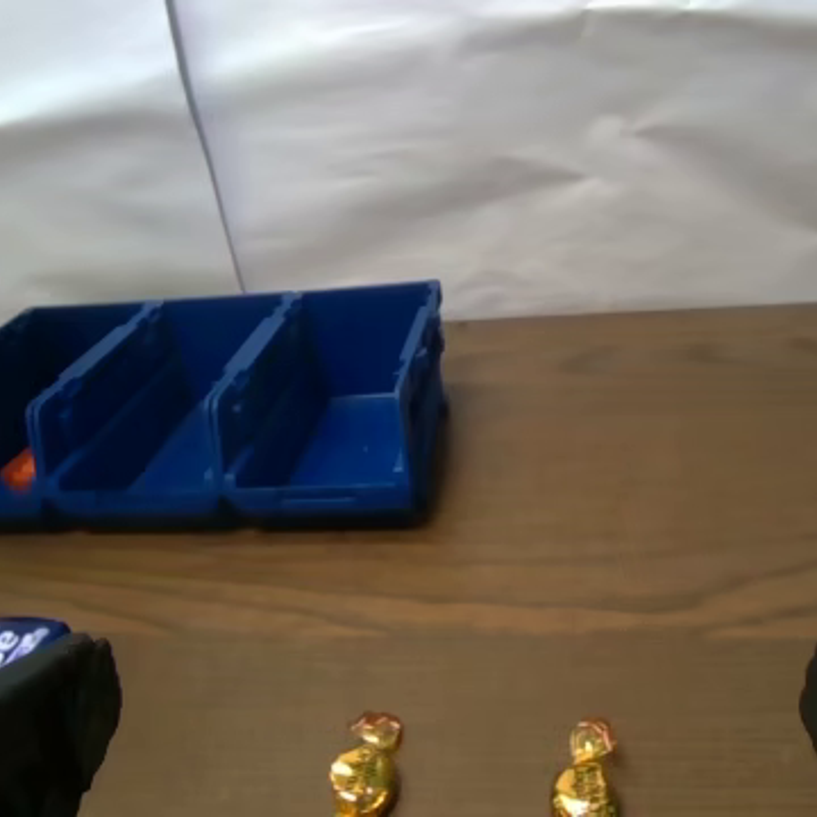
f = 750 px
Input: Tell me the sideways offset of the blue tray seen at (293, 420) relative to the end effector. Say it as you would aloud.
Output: left by four inches
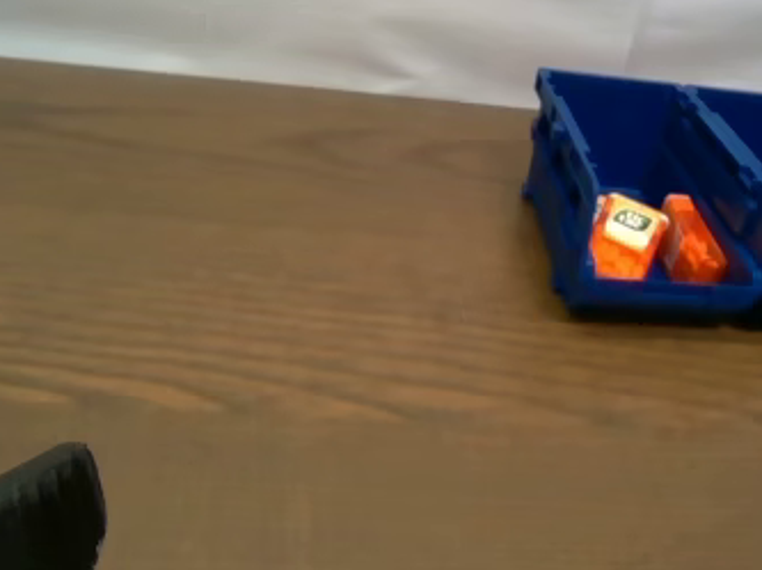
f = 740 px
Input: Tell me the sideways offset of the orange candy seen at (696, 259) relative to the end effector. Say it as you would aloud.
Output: right by five inches
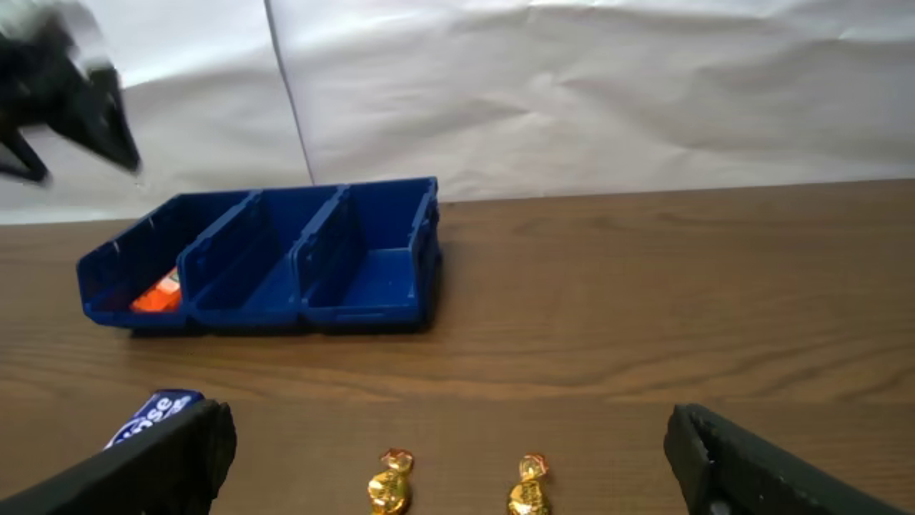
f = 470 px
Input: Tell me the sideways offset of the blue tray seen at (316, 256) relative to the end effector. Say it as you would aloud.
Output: left by five inches
